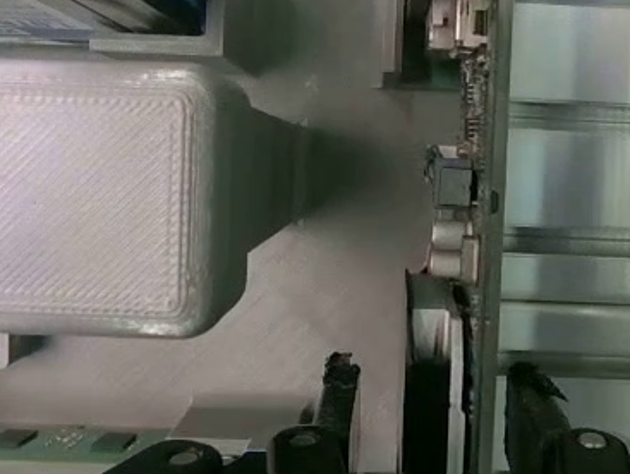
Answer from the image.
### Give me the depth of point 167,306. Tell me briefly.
In camera coordinates, point 167,306 has a depth of 70 millimeters.

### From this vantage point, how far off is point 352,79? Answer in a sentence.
Seen from the camera, point 352,79 lies at a depth of 204 millimeters.

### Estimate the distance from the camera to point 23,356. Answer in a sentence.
From the viewpoint of this photo, point 23,356 is 220 millimeters away.

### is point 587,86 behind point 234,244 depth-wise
yes

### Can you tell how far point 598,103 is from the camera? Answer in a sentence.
The distance from the camera to point 598,103 comes out to 204 millimeters.

